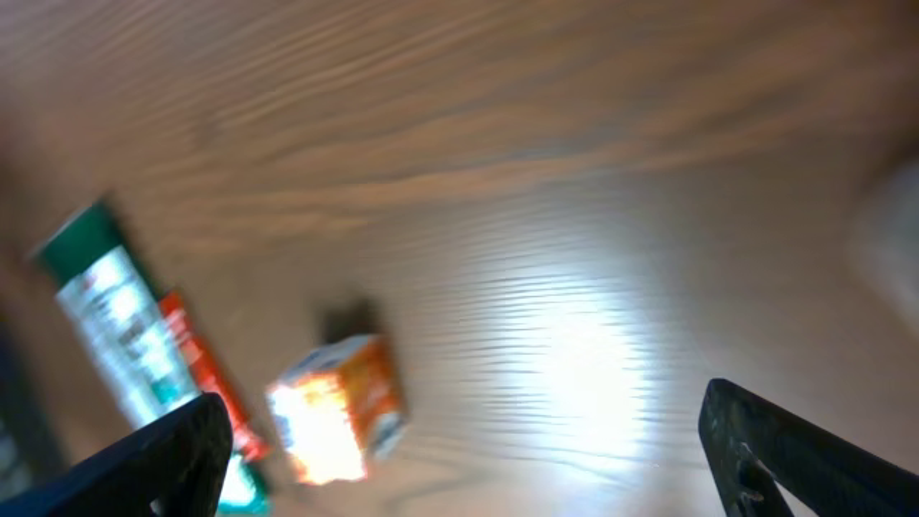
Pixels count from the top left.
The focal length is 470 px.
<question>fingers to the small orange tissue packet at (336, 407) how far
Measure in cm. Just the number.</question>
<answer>19.2</answer>
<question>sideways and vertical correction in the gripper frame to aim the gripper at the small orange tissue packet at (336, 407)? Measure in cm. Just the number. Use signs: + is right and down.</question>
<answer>[-6.9, 11.8]</answer>
